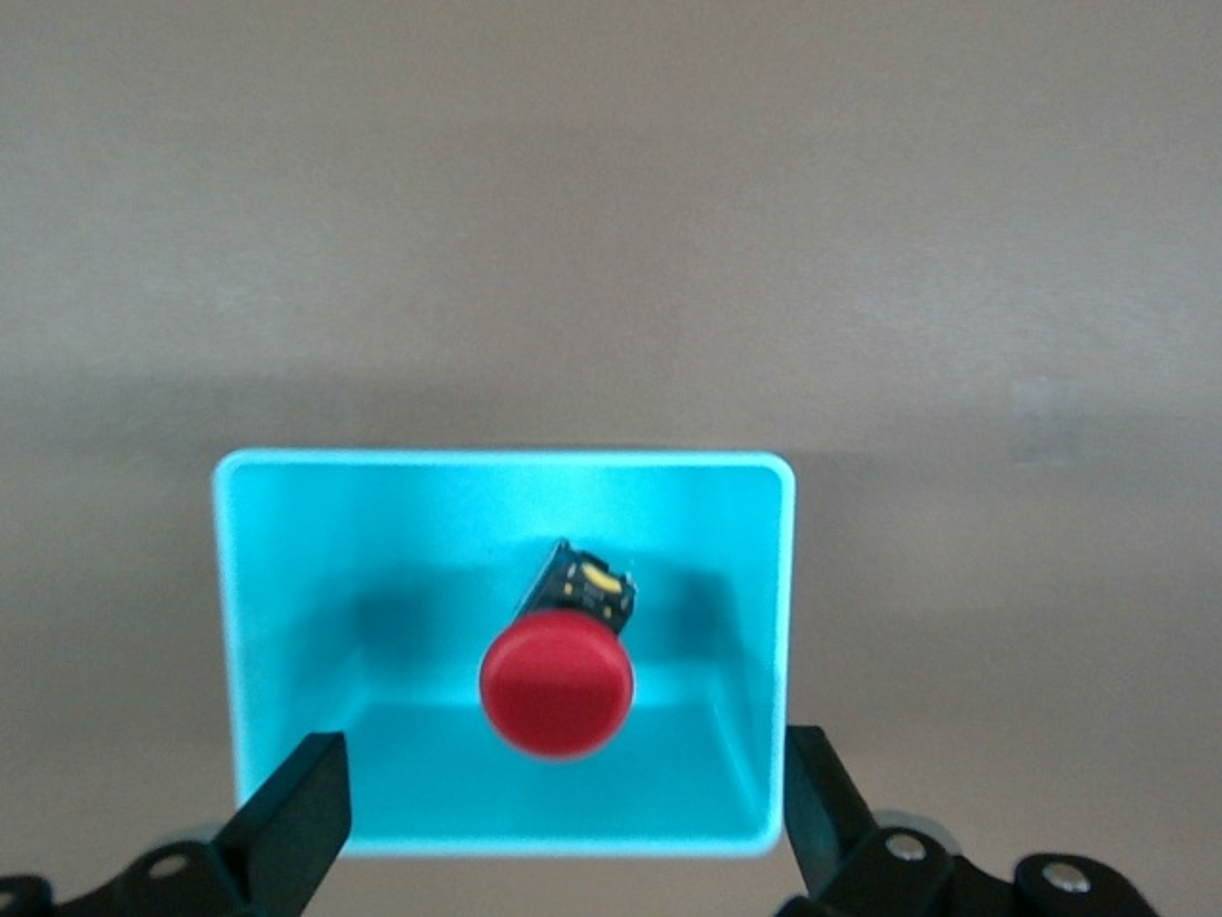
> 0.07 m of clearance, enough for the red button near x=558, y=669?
yes
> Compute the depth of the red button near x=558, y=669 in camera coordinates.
0.185 m
